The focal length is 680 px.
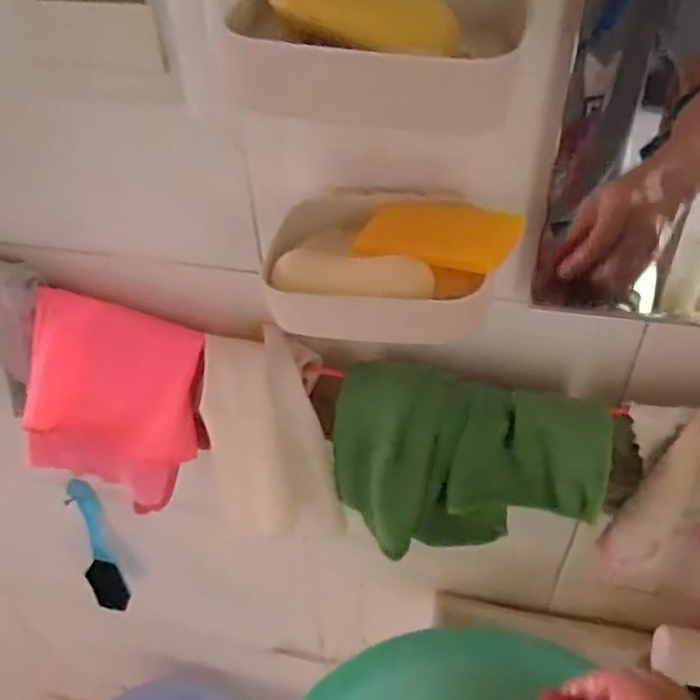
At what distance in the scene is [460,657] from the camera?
0.570 metres

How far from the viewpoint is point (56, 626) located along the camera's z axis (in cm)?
144.2

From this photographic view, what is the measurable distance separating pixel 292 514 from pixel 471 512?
0.417ft

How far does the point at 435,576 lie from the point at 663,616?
21.3cm

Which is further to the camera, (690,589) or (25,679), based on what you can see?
(25,679)

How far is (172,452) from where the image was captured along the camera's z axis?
0.501 m

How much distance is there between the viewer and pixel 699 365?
44.1 cm

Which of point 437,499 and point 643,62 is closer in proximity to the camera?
point 437,499

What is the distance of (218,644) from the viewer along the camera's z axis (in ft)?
3.239

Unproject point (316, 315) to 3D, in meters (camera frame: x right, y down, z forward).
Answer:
(-0.018, -0.018, 0.364)

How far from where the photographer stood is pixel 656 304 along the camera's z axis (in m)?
1.998

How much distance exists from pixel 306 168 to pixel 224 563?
0.625 m

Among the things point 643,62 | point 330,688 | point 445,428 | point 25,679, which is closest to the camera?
point 445,428

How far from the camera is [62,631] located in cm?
144.3

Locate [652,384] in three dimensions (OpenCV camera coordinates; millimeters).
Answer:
(202, 23, 456)

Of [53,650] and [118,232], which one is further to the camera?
[53,650]

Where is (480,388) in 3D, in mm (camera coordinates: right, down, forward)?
(84, 24, 435)

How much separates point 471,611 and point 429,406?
1.184 ft

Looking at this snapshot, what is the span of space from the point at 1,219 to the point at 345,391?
1.184 ft

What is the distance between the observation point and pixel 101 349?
474 mm

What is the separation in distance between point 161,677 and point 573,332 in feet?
2.926

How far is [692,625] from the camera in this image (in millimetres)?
582

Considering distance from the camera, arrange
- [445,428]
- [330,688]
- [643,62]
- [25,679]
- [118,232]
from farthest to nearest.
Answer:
[25,679]
[643,62]
[118,232]
[330,688]
[445,428]
